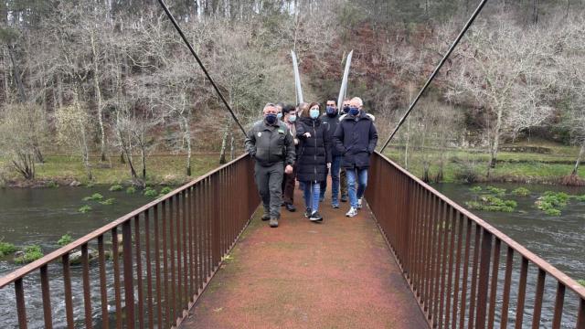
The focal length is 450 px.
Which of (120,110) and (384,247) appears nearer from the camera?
(384,247)

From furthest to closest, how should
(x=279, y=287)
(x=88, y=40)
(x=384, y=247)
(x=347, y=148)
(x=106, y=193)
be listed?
(x=88, y=40) → (x=106, y=193) → (x=347, y=148) → (x=384, y=247) → (x=279, y=287)

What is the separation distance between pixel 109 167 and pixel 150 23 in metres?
9.60

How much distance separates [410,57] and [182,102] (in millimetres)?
22953

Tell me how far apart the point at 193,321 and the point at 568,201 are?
24.3m

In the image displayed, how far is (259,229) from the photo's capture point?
5.84 metres

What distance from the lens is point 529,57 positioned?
29391 millimetres

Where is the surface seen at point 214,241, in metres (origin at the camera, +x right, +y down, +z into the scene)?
(-0.74, 0.73, 4.24)

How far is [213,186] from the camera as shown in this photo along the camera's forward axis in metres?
4.18

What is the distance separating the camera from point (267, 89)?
25906mm

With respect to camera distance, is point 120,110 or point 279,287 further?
point 120,110

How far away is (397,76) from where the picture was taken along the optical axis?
40406 millimetres

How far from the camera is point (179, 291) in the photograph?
3.27 m

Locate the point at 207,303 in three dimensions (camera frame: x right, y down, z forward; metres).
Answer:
(-0.68, 1.12, 3.60)

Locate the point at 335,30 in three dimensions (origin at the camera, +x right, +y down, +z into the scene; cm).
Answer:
(400, -1261, 4216)

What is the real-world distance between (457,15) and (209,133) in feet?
90.0

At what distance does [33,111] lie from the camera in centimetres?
2656

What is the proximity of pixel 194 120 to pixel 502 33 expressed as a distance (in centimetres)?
2253

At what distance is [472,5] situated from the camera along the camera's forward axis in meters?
44.2

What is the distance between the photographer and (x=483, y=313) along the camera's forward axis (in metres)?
2.45

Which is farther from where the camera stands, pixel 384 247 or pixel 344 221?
pixel 344 221

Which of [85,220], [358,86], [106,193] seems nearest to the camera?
[85,220]

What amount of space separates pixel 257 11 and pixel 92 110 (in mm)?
15606
